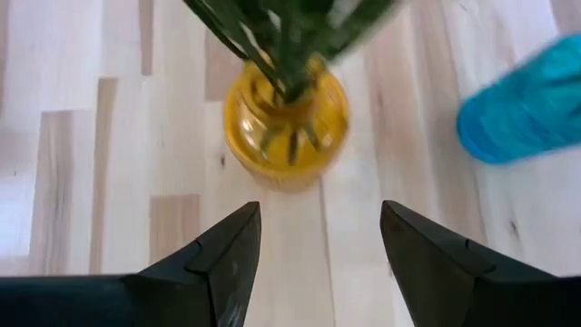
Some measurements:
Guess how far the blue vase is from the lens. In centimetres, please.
The z-distance from the camera to the blue vase is 17.9 centimeters.
